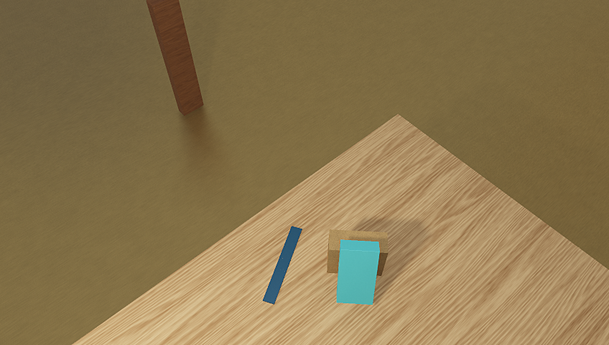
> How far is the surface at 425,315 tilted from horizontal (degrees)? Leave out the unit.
0
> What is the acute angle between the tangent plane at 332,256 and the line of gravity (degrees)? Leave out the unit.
0
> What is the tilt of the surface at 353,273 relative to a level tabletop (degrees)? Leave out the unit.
68
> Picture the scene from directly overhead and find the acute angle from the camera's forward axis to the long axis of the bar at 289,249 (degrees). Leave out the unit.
18
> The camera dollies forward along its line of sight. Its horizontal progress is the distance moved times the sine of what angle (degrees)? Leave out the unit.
37
